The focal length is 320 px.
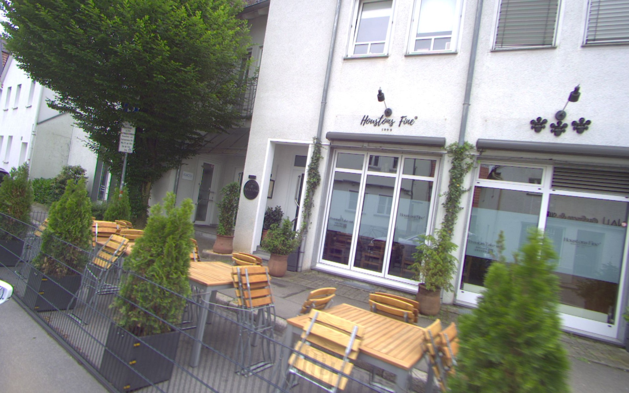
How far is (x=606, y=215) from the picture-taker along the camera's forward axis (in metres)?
5.76

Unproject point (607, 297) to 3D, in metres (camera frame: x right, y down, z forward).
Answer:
(5.15, 1.57, 5.70)

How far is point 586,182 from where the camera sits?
219 inches

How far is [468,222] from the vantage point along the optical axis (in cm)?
612

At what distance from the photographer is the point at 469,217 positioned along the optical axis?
6.14 meters

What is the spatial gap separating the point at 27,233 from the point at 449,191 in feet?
24.0

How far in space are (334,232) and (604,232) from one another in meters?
5.33

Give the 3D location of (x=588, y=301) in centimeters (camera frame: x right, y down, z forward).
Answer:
(488, 166, 579)

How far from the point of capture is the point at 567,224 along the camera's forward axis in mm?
5680

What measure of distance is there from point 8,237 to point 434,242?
22.2ft

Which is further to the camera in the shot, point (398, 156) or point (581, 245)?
point (398, 156)

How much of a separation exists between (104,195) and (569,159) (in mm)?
14271

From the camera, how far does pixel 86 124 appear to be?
28.3 ft

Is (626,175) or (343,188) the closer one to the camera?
(626,175)

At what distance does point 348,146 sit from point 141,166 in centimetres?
624

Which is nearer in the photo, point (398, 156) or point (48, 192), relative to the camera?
point (398, 156)

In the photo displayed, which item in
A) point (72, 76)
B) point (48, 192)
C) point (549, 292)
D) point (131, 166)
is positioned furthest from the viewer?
point (48, 192)

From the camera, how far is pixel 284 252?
6461mm

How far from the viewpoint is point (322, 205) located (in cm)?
737

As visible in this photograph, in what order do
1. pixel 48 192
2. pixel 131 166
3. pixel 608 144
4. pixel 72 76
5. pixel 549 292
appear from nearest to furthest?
pixel 608 144, pixel 549 292, pixel 72 76, pixel 131 166, pixel 48 192

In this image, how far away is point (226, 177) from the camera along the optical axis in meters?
11.9

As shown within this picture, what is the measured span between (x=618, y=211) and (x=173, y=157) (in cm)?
1082

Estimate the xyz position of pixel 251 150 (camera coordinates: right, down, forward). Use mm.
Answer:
(-1662, -1349, 8289)
